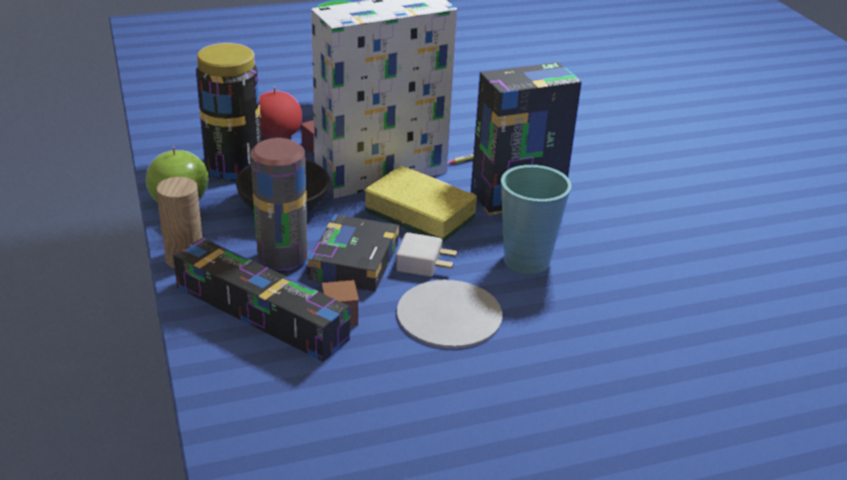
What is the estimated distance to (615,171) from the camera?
123.8cm

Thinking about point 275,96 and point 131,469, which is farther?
point 131,469

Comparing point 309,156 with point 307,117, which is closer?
point 309,156

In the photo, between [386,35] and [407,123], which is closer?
[386,35]

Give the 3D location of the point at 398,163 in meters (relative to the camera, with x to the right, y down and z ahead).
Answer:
(-0.030, -0.091, 1.173)

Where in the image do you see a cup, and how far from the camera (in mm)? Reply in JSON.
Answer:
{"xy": [532, 216], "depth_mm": 996}

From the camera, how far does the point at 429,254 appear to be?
1.030 m

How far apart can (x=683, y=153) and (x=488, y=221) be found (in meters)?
0.319

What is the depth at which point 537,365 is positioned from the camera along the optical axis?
0.926 metres

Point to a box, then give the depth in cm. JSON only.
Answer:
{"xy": [382, 89], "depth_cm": 110.8}

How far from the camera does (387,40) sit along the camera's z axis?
1.078m

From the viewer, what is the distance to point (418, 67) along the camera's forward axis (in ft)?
3.660

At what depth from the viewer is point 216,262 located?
97.0 centimetres

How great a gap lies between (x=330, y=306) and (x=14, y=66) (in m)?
2.550

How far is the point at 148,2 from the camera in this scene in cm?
358.6

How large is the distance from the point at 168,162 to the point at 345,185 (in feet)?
0.662

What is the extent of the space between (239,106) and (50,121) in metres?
1.886

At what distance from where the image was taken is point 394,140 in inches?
45.40

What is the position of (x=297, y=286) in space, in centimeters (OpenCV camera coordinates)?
(-12.1, 4.4, 94.3)
